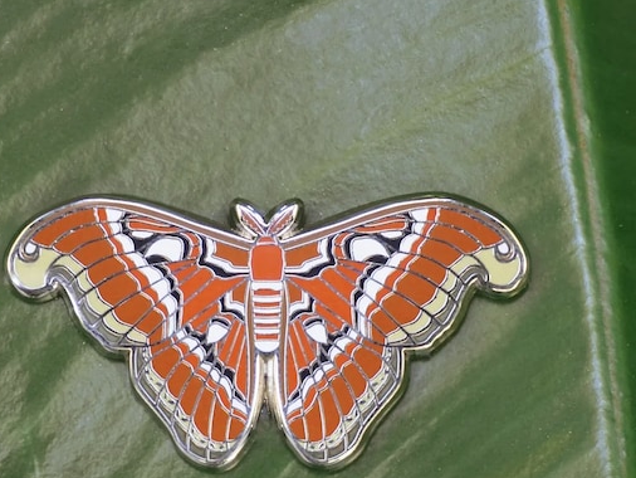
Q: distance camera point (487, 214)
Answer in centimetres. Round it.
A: 13 cm
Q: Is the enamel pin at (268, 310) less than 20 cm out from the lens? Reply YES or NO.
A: YES
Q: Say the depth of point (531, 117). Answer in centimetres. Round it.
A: 13 cm
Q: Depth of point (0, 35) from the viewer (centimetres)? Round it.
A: 13 cm
